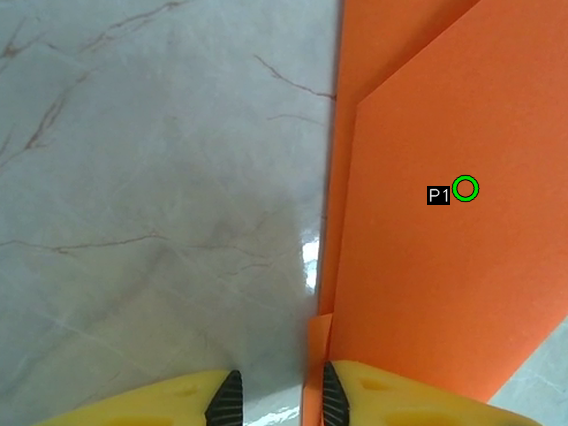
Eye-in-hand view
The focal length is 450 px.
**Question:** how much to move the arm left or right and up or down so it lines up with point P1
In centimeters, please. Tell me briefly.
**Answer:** About 4cm to the right and 3cm up.

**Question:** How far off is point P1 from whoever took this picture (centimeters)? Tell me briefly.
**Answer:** 10cm, roughly.

